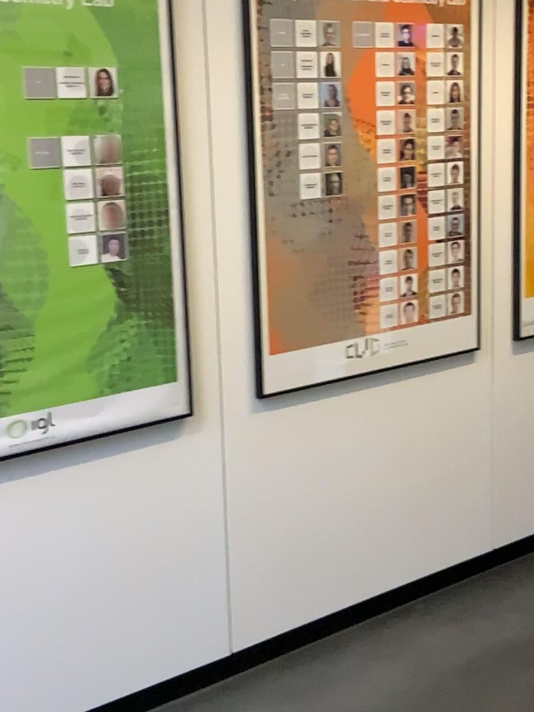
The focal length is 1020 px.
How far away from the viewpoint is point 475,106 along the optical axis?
3311 mm

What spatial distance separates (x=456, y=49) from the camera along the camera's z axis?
3215 millimetres

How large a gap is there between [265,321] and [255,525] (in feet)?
2.07

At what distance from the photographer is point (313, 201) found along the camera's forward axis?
2991 mm

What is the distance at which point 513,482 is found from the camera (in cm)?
376

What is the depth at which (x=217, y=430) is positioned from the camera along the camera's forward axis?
9.78 feet

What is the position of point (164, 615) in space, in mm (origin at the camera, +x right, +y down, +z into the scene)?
(-289, 741, 3008)

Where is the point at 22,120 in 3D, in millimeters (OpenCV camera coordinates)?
(-593, -570, 2454)

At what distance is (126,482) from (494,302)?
57.8 inches

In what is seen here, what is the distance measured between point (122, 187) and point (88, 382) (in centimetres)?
52

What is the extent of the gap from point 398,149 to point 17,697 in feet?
6.24

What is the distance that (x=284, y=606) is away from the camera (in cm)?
325

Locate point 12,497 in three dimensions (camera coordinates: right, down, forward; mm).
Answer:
(-643, 354, 2660)

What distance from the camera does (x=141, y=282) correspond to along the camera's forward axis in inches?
107

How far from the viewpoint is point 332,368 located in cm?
316

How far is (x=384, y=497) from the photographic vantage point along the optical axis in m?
3.41
